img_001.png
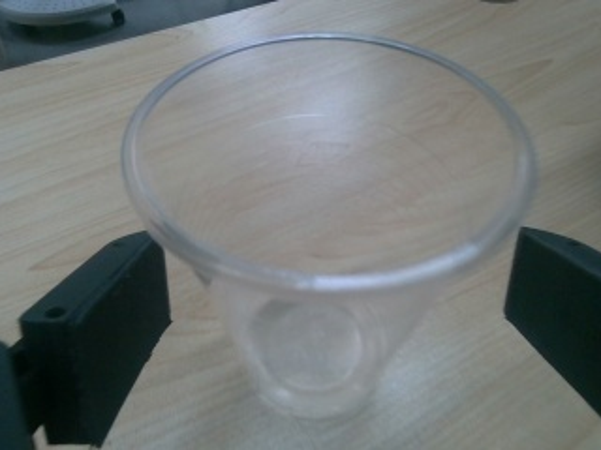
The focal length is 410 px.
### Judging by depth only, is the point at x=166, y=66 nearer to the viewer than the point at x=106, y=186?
no

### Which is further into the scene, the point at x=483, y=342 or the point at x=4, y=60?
point at x=4, y=60

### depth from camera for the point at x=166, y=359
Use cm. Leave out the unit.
14.4

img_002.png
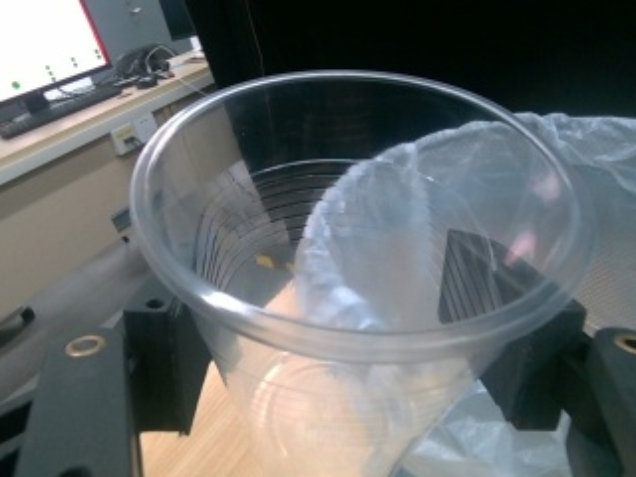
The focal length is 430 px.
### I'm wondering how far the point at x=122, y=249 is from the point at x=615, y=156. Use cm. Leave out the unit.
216.6

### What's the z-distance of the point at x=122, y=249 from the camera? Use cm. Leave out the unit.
210.1

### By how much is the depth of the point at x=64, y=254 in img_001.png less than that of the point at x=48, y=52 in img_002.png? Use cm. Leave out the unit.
129.3

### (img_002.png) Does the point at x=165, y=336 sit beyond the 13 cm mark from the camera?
no

